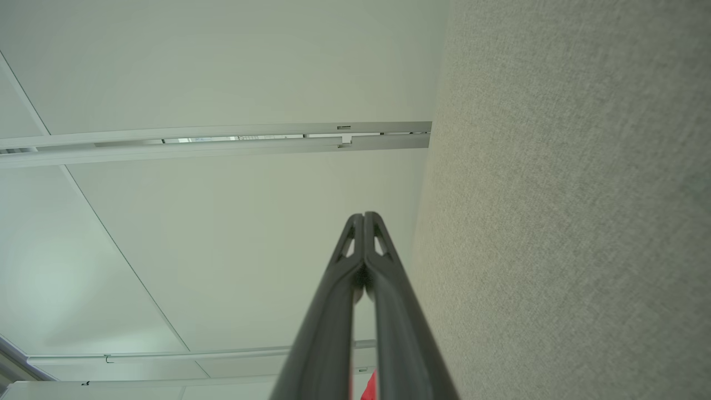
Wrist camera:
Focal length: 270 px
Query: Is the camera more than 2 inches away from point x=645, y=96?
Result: Yep
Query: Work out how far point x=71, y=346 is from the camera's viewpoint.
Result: Somewhere near 100.4 centimetres.
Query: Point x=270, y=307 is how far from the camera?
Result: I'd estimate 102.6 centimetres.
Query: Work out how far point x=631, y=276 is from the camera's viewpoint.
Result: 11.8 centimetres, roughly.
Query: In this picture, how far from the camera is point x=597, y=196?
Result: That's 13.3 centimetres.
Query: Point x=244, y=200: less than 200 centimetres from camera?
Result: Yep
